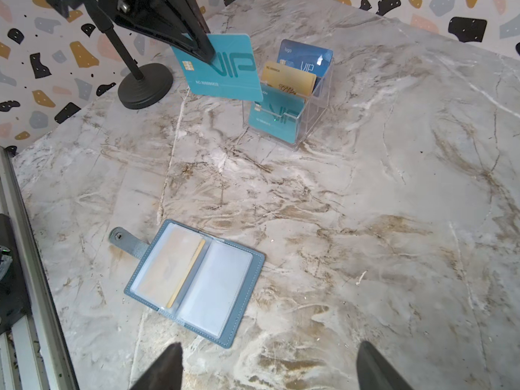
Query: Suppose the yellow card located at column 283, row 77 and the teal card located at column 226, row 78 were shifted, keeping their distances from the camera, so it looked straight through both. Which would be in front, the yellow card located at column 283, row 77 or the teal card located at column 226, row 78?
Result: the teal card
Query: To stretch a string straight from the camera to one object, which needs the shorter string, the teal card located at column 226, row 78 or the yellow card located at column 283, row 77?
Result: the teal card
